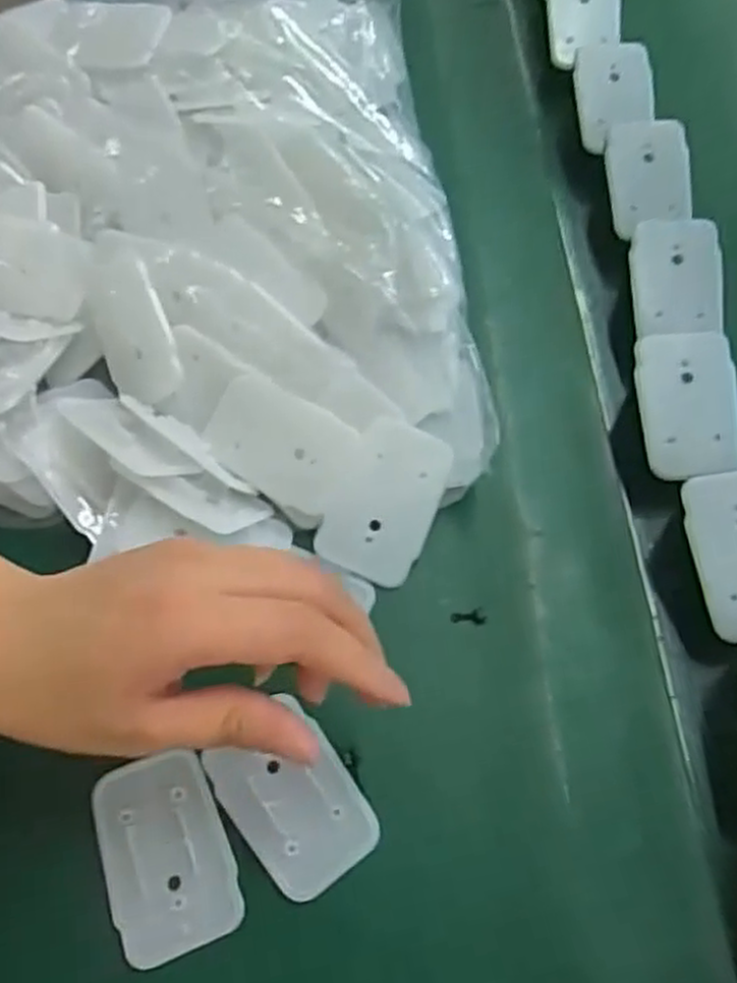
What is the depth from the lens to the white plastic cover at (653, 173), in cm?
42.3
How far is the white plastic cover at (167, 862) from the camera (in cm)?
29.4
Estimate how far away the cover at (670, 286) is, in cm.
38.9
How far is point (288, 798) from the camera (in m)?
0.297
